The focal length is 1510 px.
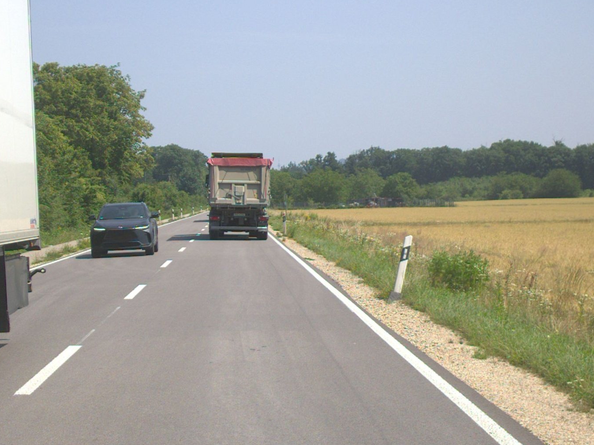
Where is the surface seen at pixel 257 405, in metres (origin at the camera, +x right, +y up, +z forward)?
(-0.30, -1.39, 11.53)

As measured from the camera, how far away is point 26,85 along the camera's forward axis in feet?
50.0

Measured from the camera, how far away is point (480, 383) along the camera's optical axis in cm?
1325

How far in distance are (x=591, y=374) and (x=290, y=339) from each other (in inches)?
189

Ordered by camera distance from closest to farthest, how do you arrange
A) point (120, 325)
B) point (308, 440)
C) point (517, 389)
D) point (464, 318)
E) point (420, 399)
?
point (308, 440), point (420, 399), point (517, 389), point (120, 325), point (464, 318)

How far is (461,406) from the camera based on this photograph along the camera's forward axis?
11365 mm

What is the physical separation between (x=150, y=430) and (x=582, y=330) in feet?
28.4

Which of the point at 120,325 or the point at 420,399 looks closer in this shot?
the point at 420,399

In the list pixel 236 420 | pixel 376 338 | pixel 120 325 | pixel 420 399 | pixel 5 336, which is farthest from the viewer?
pixel 120 325

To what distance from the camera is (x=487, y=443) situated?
9.73 metres

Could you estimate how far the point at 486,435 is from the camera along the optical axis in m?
9.95

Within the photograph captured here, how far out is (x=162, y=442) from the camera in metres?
9.60

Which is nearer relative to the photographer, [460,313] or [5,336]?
[5,336]

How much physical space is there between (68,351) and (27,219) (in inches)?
58.4

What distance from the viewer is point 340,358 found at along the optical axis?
14.8m

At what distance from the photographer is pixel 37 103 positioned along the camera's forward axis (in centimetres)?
1607

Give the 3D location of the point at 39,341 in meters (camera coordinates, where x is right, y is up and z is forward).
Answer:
(-2.87, -1.32, 16.74)

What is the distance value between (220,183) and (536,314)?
5326 cm

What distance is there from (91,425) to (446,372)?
4.29m

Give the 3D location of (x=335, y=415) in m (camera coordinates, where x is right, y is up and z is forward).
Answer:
(0.28, -1.38, 10.87)

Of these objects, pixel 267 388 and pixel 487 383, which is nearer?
pixel 267 388

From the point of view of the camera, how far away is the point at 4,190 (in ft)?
44.4

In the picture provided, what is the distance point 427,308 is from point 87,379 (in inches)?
399
